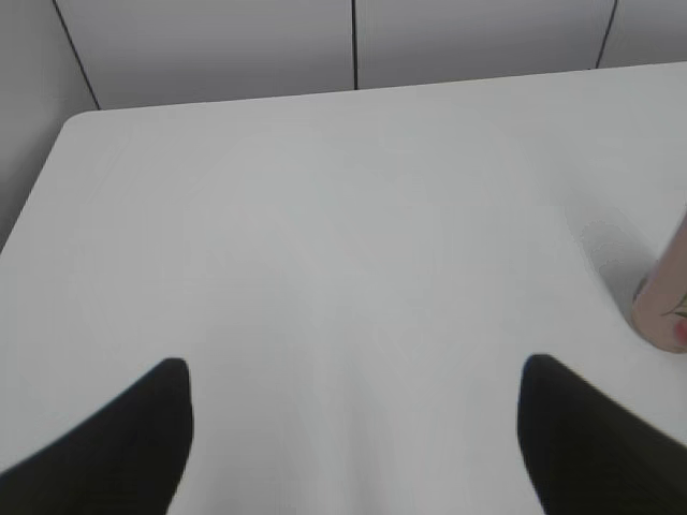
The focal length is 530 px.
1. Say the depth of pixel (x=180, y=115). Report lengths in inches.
It's about 26.1 inches away.
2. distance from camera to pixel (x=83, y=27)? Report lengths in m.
0.681 metres or so.
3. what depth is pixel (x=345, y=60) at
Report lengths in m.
0.731 metres.
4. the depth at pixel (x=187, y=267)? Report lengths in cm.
Somewhere near 47.7 centimetres.
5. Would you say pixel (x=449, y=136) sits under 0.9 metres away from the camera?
Yes
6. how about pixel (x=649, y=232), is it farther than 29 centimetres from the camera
Yes
